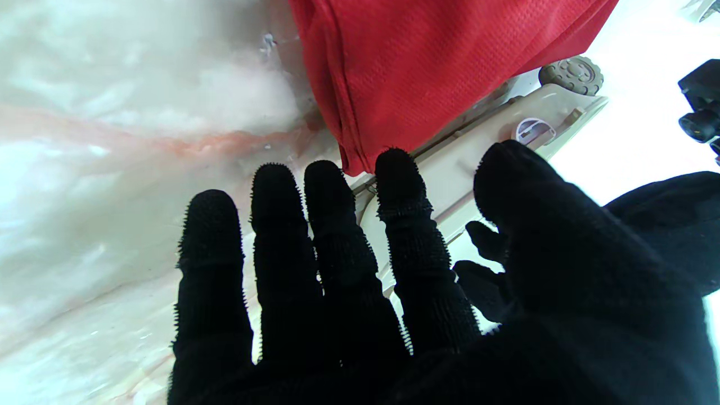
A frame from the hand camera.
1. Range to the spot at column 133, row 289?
17.1 centimeters
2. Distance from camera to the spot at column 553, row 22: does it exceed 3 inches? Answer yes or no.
yes
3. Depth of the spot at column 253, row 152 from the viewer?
14.5 centimeters
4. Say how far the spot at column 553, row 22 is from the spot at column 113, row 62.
18.1 centimeters
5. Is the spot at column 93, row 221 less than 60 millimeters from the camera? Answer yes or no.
no
